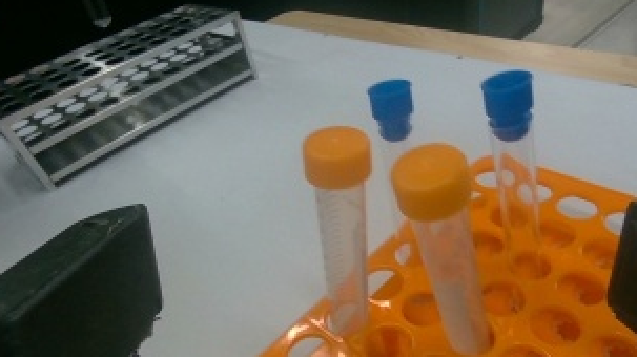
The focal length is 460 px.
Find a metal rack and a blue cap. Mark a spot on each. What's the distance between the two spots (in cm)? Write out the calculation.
Metal rack: pixel (83, 103), depth ≈ 41.5 cm
Blue cap: pixel (389, 91), depth ≈ 16.5 cm
Difference across the image ≈ 26.5 cm
Depth difference = 41.5 - 16.5 = 25.0 cm
Distance = √(difference across the image² + depth difference²) = √(26.5² + 25.0²) = 36.4 cm
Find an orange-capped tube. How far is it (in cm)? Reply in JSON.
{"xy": [429, 173], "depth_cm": 11.8}
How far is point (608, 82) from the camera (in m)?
0.382
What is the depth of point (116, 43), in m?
0.463
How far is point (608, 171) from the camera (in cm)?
30.1
